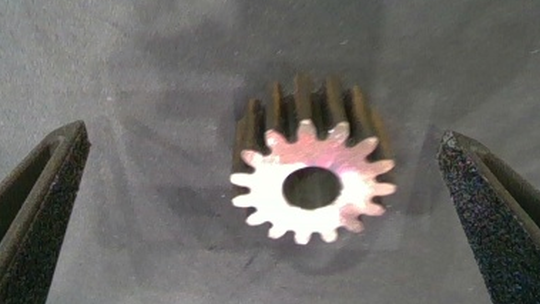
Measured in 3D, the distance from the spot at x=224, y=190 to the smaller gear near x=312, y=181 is 0.037 meters.
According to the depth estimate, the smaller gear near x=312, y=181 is 0.127 meters from the camera.
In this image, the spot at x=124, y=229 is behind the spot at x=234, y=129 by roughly 0.026 meters.
